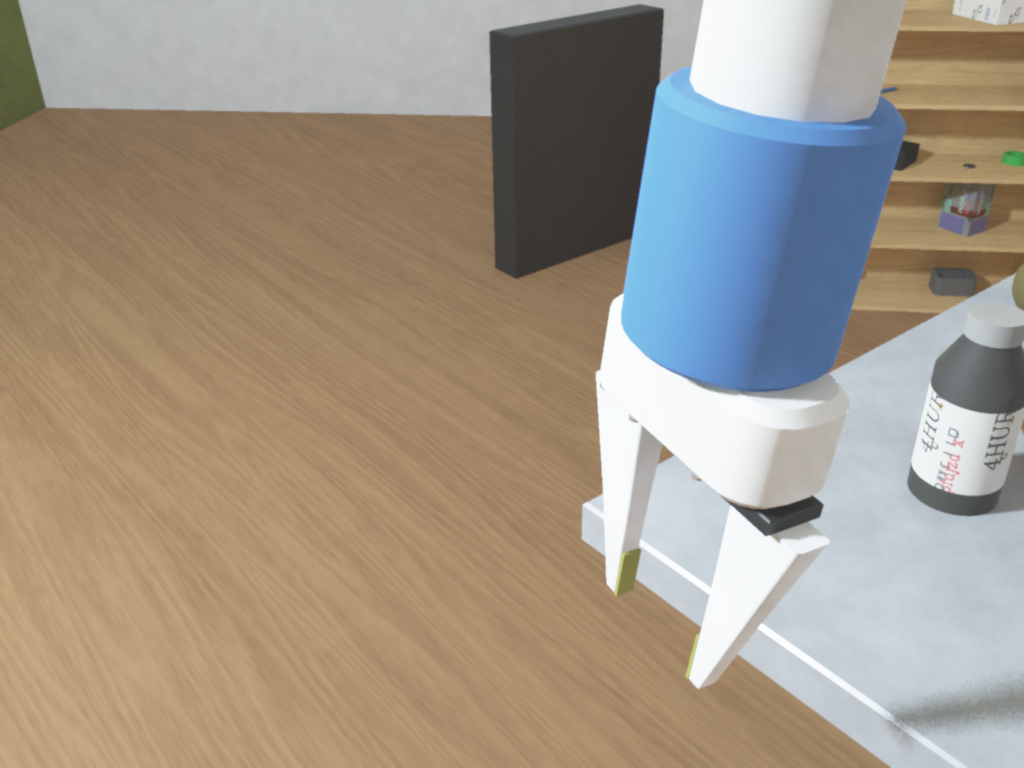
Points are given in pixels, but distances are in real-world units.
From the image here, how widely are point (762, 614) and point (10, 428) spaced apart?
1836 millimetres

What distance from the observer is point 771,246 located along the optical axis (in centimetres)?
25.2

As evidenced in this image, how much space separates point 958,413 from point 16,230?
8.939 ft

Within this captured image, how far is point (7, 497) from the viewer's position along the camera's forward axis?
165.8cm

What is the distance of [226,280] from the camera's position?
2397 mm

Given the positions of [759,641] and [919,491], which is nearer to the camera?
[759,641]

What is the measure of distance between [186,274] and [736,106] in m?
2.36

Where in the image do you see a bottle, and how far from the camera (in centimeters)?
(972, 414), 53.5 centimeters

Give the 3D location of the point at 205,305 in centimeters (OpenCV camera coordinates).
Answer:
(-71.0, -18.2, 228.0)

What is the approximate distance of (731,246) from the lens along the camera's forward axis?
10.00 inches

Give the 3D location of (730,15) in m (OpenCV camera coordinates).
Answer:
(0.053, -0.090, 0.241)

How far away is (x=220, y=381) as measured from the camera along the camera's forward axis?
1.98m

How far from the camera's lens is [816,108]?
241 millimetres

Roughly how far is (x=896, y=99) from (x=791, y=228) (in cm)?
197.1

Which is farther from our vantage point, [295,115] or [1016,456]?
[295,115]

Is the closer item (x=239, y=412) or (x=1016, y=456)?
(x=1016, y=456)

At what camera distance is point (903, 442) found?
2.075 ft

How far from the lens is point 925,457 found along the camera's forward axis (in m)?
0.57
